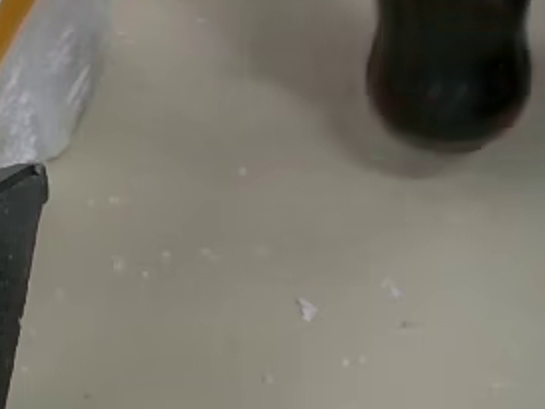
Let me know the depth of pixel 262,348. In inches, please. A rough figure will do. That's 10 inches.
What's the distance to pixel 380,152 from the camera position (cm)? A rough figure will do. Estimated at 30 centimeters.
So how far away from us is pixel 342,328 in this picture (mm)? Roughly 255 millimeters from the viewpoint.
